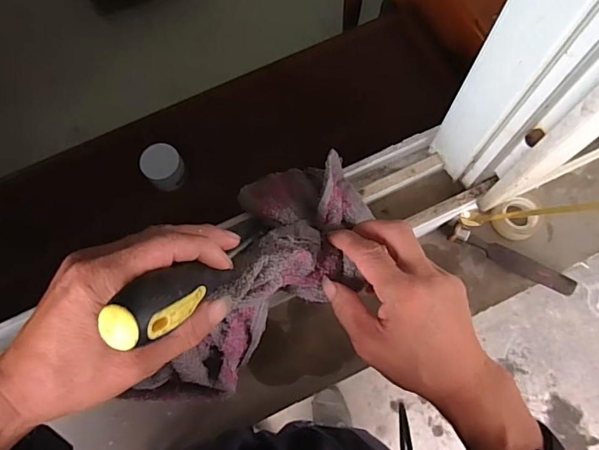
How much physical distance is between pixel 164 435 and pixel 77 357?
201 millimetres

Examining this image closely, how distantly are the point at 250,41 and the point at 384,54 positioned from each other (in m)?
0.932

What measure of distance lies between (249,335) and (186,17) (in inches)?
63.96

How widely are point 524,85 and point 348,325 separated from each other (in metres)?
0.200

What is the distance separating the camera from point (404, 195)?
1.437 feet

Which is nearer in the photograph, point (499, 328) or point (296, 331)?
point (296, 331)

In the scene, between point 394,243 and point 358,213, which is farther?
point 358,213

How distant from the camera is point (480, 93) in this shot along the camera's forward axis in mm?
321

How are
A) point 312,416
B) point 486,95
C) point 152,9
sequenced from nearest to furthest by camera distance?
point 486,95, point 312,416, point 152,9

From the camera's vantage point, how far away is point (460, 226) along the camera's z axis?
1.421 feet

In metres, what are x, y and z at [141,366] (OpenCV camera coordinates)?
(-0.088, 0.079, 0.257)

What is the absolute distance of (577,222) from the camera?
1.466 feet

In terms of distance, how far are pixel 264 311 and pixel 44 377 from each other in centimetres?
15.4

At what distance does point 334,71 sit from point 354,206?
0.553 m

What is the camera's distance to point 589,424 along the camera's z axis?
4.025 feet

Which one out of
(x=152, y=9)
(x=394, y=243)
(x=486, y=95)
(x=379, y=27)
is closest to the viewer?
(x=486, y=95)

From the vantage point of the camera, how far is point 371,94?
0.890 meters

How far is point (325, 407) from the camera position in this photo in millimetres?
1235

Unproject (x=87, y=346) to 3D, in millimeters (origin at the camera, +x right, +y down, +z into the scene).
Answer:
(-113, 65, 245)

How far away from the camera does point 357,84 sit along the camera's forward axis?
0.885 m

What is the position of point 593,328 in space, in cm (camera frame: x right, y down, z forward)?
(80.7, 28.5, 127.8)

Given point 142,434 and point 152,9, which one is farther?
point 152,9

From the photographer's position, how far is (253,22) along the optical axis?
166.1cm
